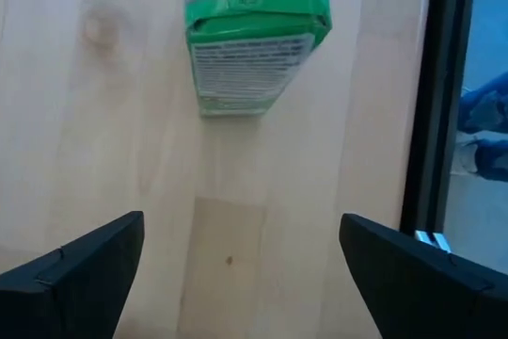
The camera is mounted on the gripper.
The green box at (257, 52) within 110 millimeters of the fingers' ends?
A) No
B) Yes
B

